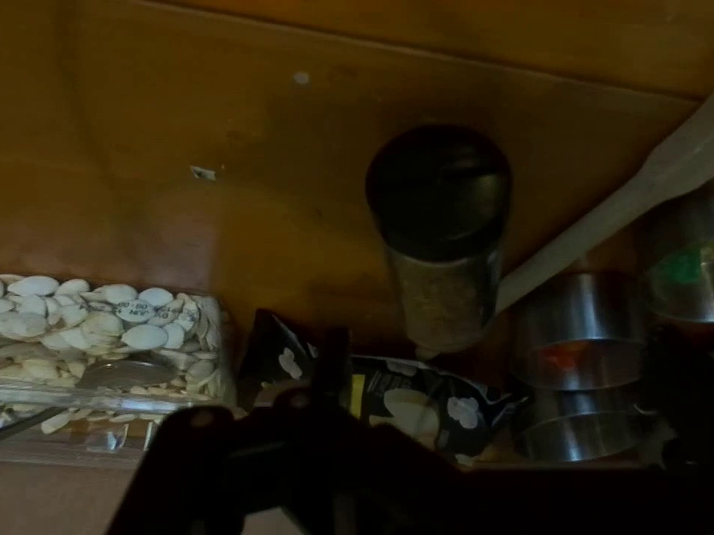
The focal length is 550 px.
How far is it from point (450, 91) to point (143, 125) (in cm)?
10.2

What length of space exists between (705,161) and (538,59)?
0.062 metres

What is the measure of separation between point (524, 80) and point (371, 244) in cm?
10.2

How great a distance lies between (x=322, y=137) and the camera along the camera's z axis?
0.184 metres

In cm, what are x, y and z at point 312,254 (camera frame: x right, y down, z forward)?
(-2.0, -0.6, 24.9)

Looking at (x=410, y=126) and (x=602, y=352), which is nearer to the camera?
(x=410, y=126)

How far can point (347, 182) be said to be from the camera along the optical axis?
0.667ft

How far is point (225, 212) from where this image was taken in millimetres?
226

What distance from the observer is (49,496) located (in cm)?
35.9

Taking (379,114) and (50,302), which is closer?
(379,114)

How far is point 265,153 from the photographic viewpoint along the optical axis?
0.636ft

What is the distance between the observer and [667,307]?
0.204 meters

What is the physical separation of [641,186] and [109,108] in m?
0.176

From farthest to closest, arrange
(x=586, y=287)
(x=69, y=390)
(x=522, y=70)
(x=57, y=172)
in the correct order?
(x=69, y=390), (x=586, y=287), (x=57, y=172), (x=522, y=70)

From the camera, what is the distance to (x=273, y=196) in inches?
8.45

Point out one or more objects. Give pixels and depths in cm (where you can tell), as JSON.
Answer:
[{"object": "small clear spice jar", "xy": [442, 298]}, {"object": "wooden spoon", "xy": [634, 192], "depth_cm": 18.0}, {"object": "black snack bag", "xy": [402, 401], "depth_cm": 30.9}, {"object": "seed container", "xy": [68, 319], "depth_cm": 27.1}]

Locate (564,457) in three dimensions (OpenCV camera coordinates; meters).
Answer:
(0.133, 0.122, 0.340)

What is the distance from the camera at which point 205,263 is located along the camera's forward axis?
26.3 cm
